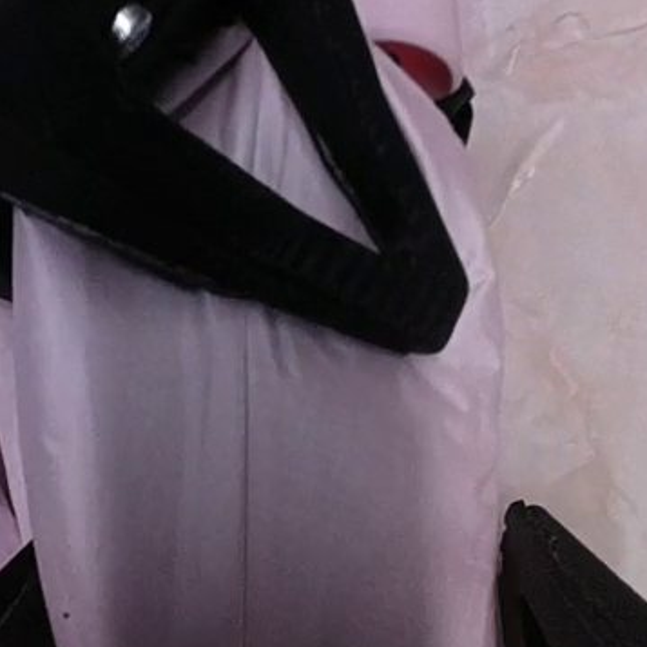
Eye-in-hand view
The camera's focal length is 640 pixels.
the umbrella at pixel (252, 482) relative offset (hand frame)	Left: 0.6 cm, up: 2.4 cm, back: 0.7 cm.
